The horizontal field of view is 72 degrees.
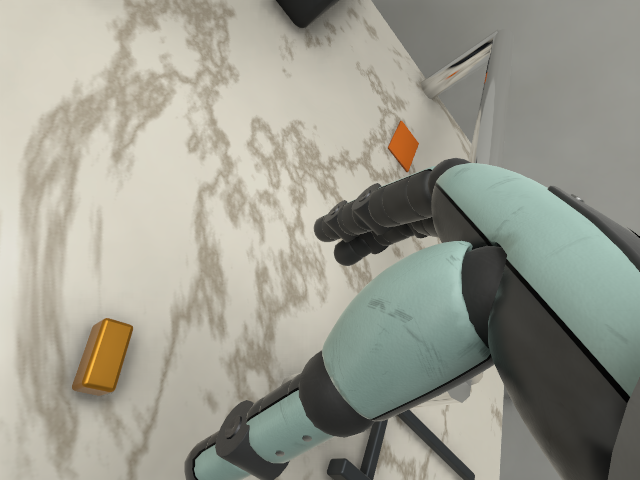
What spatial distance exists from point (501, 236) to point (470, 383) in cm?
14.4

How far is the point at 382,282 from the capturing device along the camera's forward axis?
8.4 cm

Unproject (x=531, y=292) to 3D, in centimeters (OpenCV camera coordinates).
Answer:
(3.1, 0.8, 6.5)

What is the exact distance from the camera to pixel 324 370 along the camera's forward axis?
9.1 cm

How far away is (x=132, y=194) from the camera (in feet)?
0.787

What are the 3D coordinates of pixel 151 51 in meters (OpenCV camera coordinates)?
(-0.109, -0.122, 0.285)

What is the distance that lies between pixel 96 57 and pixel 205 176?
90mm

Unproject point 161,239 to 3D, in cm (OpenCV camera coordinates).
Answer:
(-8.7, 0.0, 24.3)

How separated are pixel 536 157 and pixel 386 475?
28.47 inches

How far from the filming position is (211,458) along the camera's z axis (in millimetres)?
108

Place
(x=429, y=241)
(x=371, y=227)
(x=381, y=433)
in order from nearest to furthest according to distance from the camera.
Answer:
(x=371, y=227), (x=381, y=433), (x=429, y=241)

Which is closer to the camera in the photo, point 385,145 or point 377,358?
point 377,358

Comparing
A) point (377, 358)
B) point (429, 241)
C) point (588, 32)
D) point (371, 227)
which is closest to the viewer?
point (377, 358)

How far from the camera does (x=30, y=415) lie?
0.175m

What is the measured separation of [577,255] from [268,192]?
263 mm

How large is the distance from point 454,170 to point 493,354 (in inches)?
2.07

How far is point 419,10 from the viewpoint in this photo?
744 millimetres

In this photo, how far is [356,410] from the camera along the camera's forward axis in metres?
0.086

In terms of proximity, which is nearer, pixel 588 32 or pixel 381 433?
pixel 381 433

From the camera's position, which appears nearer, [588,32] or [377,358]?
[377,358]

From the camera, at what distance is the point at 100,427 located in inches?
7.51

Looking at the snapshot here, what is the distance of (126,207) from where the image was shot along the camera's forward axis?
9.25 inches

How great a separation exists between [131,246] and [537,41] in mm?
739
